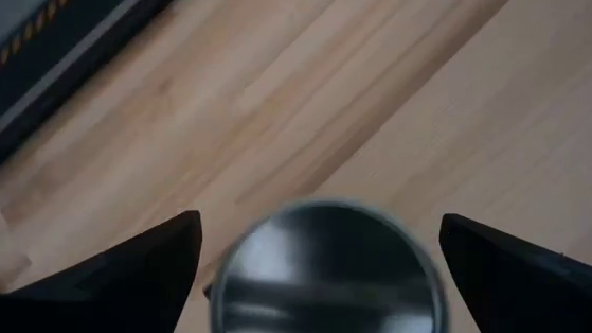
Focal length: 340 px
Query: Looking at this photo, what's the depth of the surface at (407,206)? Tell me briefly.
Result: Approximately 7.6 in.
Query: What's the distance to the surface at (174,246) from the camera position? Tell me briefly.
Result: The surface at (174,246) sits about 3.3 in away.
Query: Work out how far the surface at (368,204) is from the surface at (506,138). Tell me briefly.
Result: The distance is about 3.4 in.
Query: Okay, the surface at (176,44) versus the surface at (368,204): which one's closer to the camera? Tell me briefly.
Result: The surface at (368,204) is closer.
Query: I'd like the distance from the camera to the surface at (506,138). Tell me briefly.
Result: 7.5 in from the camera.
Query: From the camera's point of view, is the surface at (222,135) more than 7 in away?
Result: Yes
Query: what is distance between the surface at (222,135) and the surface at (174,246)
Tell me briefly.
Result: Roughly 11.2 in in a straight line.
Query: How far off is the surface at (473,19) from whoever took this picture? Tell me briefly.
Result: 13.8 in or so.
